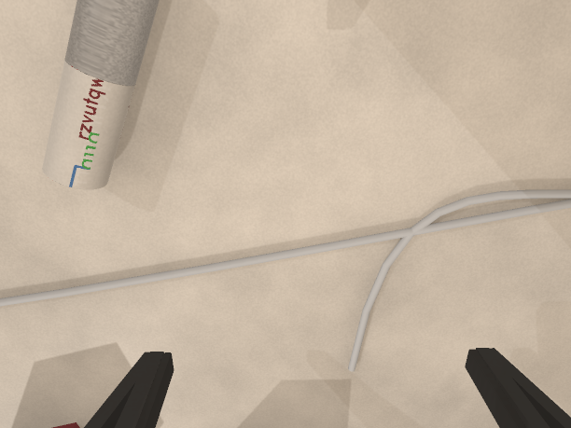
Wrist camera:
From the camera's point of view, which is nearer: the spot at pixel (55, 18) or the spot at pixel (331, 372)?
The spot at pixel (55, 18).
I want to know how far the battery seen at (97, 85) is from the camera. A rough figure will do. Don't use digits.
One hundred four millimetres.
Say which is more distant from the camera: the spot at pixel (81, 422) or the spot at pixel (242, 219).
The spot at pixel (81, 422).
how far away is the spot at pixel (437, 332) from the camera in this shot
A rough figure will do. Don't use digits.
One hundred sixty millimetres.
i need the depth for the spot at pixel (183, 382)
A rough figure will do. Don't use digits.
One hundred seventy millimetres.
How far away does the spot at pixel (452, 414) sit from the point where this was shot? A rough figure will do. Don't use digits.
One hundred seventy-nine millimetres.
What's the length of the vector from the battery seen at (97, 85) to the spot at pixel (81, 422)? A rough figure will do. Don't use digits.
One hundred fifty-seven millimetres.
